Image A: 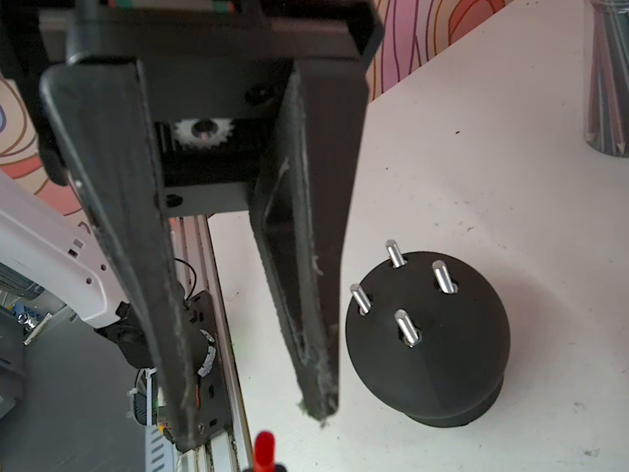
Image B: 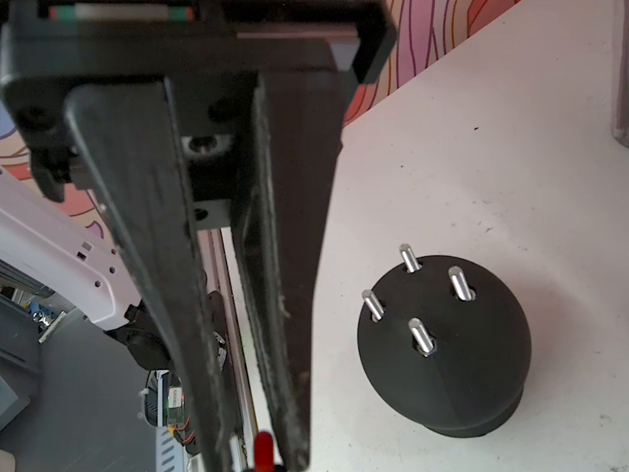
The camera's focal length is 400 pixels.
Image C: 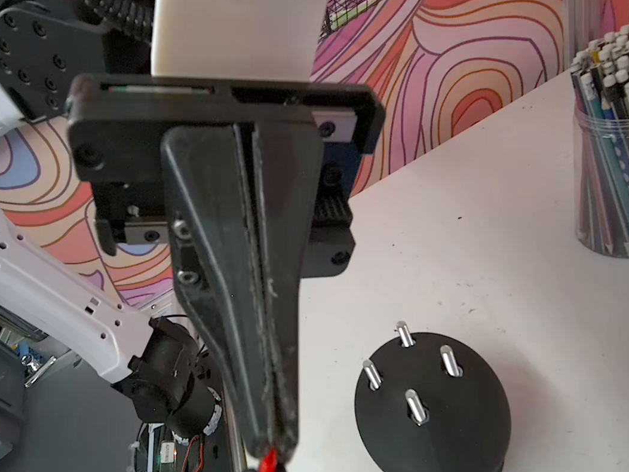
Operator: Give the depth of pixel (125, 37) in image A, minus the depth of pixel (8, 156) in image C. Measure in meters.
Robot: -0.460
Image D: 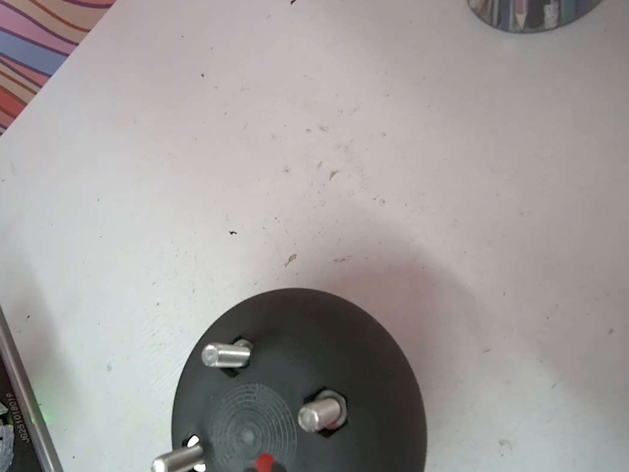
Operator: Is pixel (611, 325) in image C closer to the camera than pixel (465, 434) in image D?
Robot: No.
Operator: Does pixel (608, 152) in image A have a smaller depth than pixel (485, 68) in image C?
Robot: Yes.
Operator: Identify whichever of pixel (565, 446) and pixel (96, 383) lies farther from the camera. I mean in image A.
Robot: pixel (96, 383)
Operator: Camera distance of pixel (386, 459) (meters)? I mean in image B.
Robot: 0.335
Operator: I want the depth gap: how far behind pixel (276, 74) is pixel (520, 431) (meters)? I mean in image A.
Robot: 0.203
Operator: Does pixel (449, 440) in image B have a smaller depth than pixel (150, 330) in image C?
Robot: Yes.
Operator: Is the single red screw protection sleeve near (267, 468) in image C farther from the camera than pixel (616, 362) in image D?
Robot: No.
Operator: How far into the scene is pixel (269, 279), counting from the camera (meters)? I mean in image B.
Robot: 0.095
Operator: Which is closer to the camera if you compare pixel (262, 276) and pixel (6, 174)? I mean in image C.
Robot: pixel (262, 276)
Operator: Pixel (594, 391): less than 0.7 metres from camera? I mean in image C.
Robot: Yes.
